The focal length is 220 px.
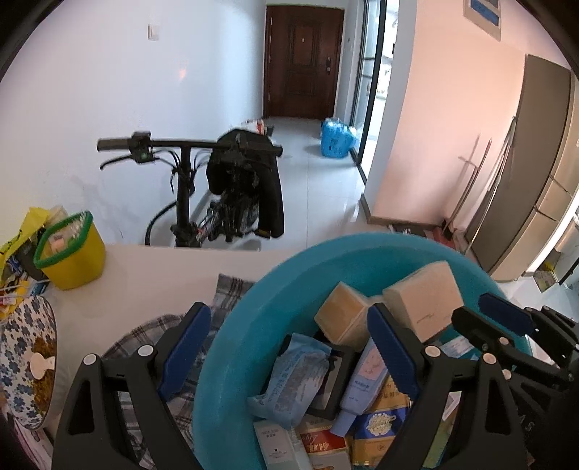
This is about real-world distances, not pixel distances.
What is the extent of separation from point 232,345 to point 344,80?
133.27 inches

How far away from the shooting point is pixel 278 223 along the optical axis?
1.151 m

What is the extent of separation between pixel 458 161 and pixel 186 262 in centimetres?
159.4

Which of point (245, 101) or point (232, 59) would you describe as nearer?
point (232, 59)

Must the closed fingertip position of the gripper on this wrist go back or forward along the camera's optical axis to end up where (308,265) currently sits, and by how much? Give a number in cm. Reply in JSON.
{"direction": "forward", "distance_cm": 6.8}

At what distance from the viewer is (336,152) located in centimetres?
227.4

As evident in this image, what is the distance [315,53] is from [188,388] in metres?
3.907

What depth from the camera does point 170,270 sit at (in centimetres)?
29.9

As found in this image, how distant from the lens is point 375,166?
1.420 metres

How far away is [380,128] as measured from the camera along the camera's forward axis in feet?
4.159

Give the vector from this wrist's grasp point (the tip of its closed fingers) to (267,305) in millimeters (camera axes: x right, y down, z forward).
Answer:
(-17, 14, 41)

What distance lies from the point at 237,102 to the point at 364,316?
8.101 feet

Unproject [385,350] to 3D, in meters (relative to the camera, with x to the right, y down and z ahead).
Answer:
(0.043, 0.048, 0.085)

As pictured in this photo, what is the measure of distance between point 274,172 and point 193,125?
30.27 inches

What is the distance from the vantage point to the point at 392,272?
229 mm

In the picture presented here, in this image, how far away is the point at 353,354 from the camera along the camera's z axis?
168 millimetres

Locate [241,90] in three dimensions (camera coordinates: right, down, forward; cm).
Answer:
(-53.4, -170.6, 200.2)

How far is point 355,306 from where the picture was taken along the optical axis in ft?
0.638

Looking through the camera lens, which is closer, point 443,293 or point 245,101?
point 443,293

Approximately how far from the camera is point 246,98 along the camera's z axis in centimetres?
224.5

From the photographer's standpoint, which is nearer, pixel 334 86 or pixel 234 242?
pixel 234 242

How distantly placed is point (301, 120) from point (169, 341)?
392.4cm

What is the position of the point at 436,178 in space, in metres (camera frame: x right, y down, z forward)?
(0.984, -0.442, 1.206)

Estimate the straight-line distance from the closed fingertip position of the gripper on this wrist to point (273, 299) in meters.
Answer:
0.048

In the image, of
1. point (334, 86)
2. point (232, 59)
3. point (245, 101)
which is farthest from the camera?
point (334, 86)

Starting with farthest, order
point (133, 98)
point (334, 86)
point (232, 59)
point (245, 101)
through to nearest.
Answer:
point (334, 86)
point (245, 101)
point (232, 59)
point (133, 98)

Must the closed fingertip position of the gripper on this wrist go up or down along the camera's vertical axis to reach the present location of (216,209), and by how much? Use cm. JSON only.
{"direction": "up", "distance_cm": 16.8}
